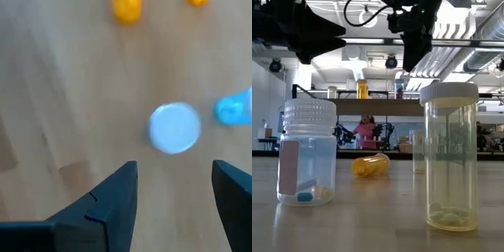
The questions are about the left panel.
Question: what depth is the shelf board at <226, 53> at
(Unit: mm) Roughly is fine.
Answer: 194

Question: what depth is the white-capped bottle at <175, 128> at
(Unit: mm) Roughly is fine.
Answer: 131

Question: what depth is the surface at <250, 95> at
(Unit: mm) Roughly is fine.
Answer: 135

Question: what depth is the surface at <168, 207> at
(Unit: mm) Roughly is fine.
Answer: 189

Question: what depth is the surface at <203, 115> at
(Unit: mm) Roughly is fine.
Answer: 192

